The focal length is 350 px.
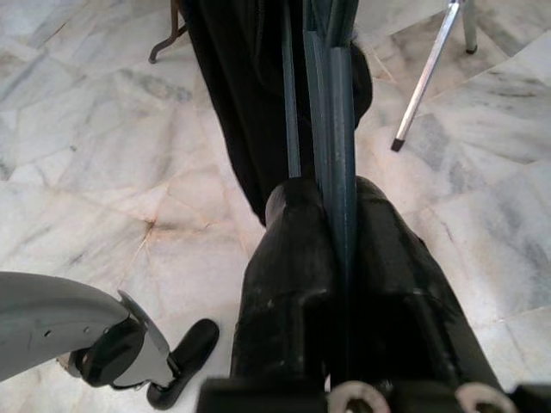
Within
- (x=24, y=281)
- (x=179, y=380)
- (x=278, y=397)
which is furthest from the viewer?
(x=179, y=380)

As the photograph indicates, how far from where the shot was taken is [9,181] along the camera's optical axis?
109.8 cm

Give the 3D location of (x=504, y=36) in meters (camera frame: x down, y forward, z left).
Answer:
(-0.498, 1.056, -0.694)

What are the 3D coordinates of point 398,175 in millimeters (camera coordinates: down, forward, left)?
(-61, 868, -304)

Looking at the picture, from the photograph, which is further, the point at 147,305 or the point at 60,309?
the point at 147,305

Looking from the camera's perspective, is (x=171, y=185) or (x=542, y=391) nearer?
(x=542, y=391)

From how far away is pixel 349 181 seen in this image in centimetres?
6.5

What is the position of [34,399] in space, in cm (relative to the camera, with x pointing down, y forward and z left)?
(44.0, 74.5, 53.1)

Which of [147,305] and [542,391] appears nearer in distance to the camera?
[542,391]

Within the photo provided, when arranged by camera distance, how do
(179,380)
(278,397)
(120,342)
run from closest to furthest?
(278,397)
(120,342)
(179,380)

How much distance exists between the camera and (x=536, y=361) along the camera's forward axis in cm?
62.2

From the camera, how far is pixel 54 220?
978 mm

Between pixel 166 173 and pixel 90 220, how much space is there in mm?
245

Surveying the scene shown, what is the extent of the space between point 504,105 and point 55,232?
1281mm

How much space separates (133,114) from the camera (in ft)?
3.824

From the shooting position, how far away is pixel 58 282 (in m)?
0.286

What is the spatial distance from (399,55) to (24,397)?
1348 millimetres

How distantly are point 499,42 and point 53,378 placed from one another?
1.494 meters

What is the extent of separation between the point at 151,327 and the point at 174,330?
0.361 metres

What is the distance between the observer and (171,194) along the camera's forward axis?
0.954m

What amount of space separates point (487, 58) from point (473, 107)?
0.209 meters

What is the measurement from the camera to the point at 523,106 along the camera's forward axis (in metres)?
0.913

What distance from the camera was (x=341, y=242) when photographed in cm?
6.5
